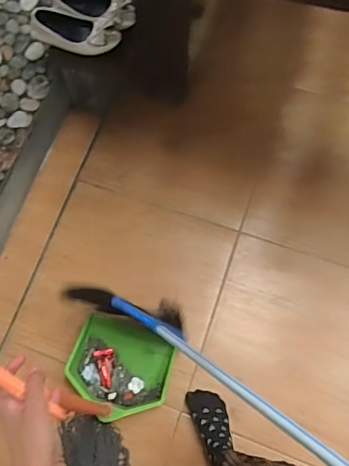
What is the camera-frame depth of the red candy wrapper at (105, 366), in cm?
115.8
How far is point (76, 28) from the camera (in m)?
1.12
